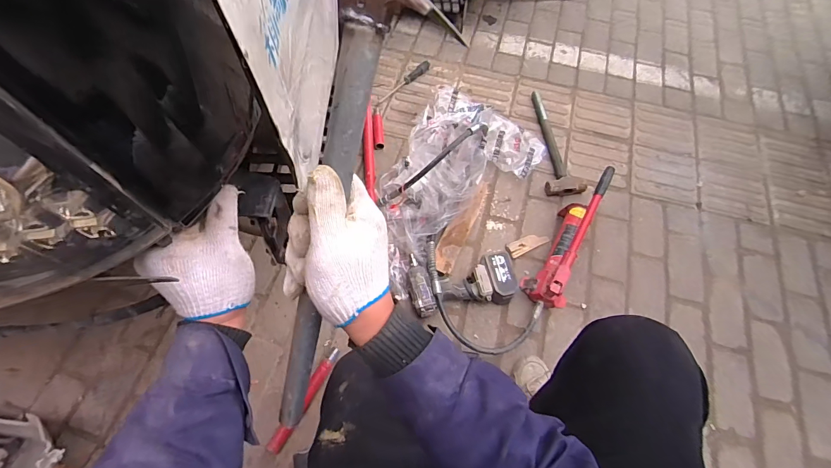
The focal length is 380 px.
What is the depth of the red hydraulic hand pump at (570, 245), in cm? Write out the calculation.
Edges: (608, 166), (555, 307)
True span across the line of sight ≈ 38.5 cm
Span in pixels = sqrt((608 - 555)^2 + (307 - 166)^2) = 151 px
Depth = focal length * true span / span in pixels = 380 * 38.5 / 151 = 96.9 cm
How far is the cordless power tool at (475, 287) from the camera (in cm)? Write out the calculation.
Edges: (409, 287), (517, 281)
True span across the line of sight ≈ 27.2 cm
Span in pixels = sqrt((517 - 409)^2 + (287 - 281)^2) = 108 px
Depth = focal length * true span / span in pixels = 380 * 27.2 / 108 = 95.7 cm
